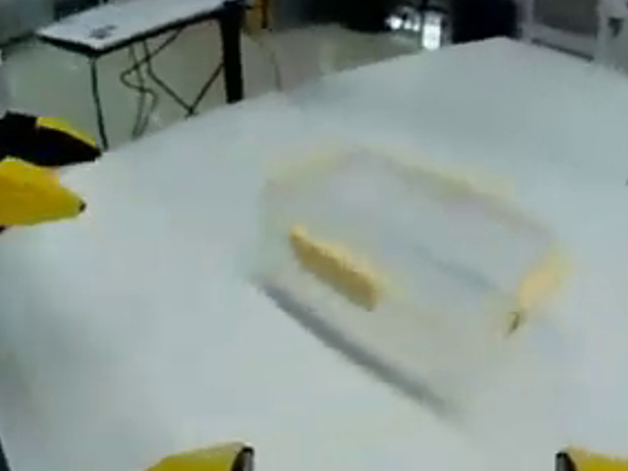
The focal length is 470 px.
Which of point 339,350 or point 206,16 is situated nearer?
point 339,350

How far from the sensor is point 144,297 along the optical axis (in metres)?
0.33

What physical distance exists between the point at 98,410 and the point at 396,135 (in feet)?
1.38

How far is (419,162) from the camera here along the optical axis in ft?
1.55

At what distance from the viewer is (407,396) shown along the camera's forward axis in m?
0.24

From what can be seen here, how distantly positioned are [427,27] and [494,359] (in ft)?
15.94

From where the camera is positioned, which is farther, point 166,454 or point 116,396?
point 116,396

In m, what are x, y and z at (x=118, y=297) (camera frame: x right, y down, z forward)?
(-0.149, 0.045, 0.330)

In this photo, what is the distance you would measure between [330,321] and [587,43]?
2177 millimetres

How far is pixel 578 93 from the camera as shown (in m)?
0.68

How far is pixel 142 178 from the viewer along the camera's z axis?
1.583 ft

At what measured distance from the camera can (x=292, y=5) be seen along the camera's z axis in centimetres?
467.1

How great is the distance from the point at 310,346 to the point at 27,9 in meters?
5.98

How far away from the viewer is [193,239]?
38.2 cm

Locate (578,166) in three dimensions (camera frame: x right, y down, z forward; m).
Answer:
(0.288, -0.079, 0.456)

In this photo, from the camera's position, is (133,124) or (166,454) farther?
(133,124)

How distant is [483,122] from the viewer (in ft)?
1.84
